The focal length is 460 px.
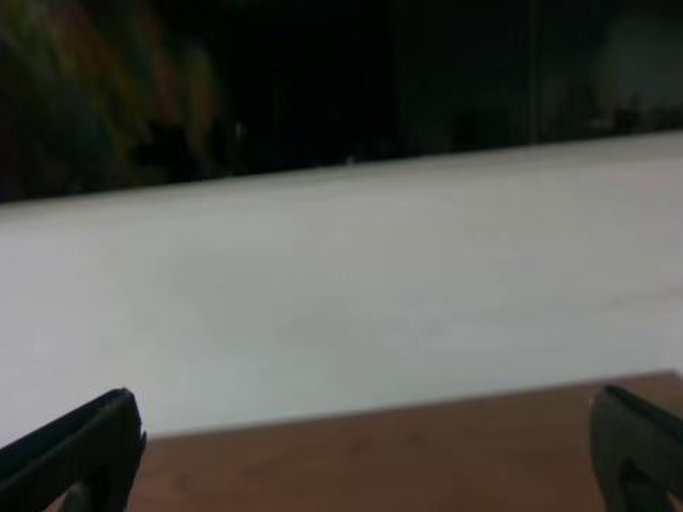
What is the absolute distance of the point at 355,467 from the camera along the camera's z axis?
0.630 metres

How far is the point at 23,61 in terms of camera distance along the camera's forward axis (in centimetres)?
67.3

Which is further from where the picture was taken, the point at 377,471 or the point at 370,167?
the point at 370,167

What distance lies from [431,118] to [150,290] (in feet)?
1.671

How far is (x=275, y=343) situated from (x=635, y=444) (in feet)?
2.279

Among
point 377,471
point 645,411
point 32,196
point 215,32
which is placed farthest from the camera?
point 32,196

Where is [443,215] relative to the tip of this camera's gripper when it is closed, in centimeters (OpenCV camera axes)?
(15.2, -9.6, 60.1)

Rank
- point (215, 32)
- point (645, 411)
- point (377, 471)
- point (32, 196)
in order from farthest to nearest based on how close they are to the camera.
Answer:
1. point (32, 196)
2. point (215, 32)
3. point (377, 471)
4. point (645, 411)

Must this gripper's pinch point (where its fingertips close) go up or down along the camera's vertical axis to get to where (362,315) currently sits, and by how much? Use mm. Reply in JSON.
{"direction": "down", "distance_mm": 59}

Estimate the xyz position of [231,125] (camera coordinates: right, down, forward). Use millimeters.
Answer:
(-166, -197, 702)

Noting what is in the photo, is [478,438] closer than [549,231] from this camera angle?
Yes

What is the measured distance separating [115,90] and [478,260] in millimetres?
601

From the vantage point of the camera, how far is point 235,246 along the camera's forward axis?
0.704 metres

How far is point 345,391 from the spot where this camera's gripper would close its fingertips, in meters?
0.696

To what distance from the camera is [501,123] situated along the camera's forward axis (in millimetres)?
711

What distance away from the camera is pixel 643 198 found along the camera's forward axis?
69.1 cm

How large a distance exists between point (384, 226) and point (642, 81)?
1.523ft

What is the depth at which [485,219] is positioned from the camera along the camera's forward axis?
0.698m

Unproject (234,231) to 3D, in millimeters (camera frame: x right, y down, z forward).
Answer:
(-160, -37, 699)

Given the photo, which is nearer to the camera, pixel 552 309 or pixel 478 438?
pixel 478 438

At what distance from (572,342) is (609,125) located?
353 mm

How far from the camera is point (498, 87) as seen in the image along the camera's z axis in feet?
2.294

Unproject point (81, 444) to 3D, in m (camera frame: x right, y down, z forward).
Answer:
(-0.044, 0.032, 0.079)

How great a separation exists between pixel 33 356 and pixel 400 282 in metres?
0.595

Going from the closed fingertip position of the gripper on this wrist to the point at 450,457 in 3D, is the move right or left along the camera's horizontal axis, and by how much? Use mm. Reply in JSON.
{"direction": "right", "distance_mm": 146}

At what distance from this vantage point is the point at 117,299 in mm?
724

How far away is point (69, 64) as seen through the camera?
0.675 m
